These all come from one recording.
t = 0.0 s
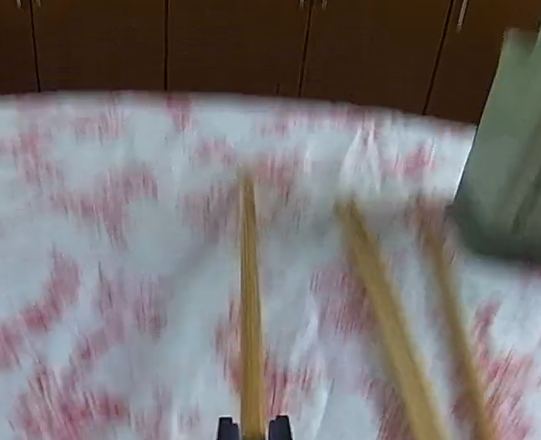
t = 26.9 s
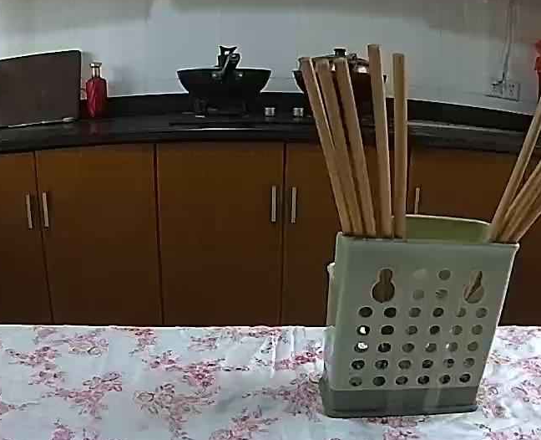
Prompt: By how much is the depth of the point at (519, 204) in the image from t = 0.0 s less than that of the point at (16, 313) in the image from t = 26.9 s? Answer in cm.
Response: 129.4

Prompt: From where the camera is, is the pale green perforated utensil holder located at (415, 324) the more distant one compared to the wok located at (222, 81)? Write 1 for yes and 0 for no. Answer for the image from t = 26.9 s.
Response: 0

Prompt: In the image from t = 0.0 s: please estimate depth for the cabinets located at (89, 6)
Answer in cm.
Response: 121.3

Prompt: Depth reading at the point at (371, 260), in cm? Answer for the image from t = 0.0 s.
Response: 23.7

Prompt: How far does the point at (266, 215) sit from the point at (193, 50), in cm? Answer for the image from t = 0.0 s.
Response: 117.2

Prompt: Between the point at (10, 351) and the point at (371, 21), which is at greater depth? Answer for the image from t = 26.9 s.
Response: point at (371, 21)

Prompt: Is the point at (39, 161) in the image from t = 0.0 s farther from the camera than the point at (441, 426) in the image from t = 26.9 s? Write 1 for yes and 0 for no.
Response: 0

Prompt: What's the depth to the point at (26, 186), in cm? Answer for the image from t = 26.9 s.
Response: 143.2

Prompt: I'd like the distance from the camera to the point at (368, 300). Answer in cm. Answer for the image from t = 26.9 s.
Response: 33.5

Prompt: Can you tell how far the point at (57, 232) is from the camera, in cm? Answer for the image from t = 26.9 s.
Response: 147.1

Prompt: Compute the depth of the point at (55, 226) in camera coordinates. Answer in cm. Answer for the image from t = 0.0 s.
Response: 23.2

